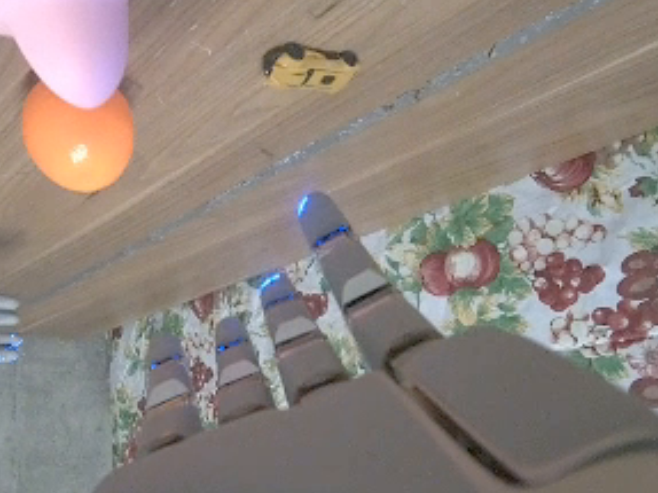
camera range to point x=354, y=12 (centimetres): 35.3
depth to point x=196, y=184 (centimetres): 51.6
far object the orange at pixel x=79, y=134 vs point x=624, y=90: point x=624, y=90
